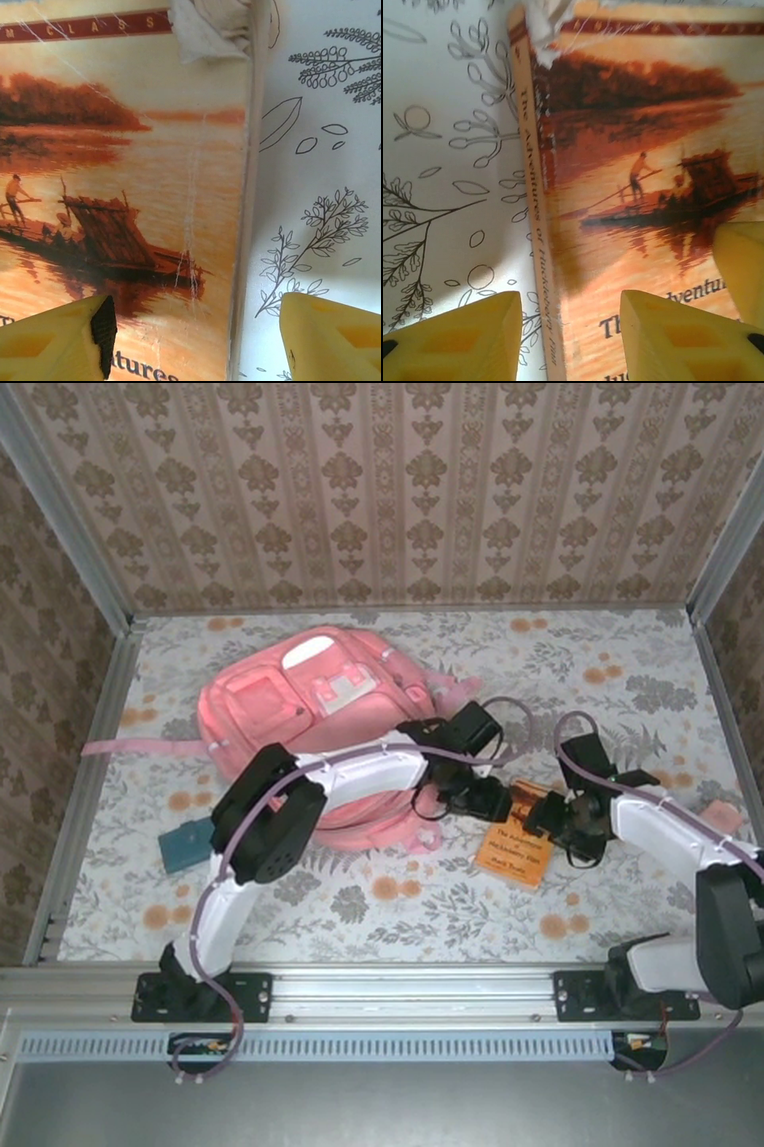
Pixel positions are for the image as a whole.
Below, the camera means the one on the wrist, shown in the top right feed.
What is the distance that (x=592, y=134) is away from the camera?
94 mm

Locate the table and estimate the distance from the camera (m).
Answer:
(388,159), 0.085 m

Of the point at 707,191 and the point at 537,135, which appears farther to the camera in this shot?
the point at 707,191

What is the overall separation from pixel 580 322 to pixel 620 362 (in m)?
0.028

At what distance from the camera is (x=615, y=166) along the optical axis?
0.100m

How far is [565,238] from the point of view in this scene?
3.81 inches

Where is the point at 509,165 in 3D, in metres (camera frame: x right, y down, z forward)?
(-0.021, -0.008, 0.103)

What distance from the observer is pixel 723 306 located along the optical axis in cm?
14.2

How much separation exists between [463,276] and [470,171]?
0.116 ft

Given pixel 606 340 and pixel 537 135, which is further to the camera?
pixel 606 340

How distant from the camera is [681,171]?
11.3 cm

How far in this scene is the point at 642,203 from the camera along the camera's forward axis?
0.355 ft

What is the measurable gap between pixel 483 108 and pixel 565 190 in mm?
36

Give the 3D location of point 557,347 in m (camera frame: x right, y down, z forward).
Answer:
(-0.006, 0.055, 0.109)

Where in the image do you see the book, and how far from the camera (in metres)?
(666, 159), 0.109 metres

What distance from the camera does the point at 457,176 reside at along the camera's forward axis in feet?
0.312

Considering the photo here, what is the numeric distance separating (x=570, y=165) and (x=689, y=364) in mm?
58

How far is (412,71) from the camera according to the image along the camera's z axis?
0.084 m
